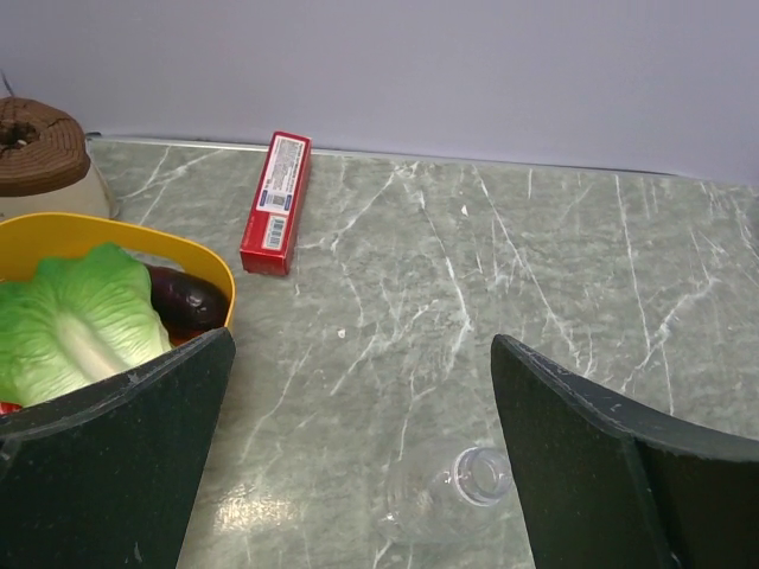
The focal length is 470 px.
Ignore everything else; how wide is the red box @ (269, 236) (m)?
About 0.051m
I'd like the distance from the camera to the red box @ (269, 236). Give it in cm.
About 50.1cm
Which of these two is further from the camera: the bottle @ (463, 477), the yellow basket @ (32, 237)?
The yellow basket
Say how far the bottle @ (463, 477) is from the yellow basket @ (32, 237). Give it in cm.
About 38.2cm
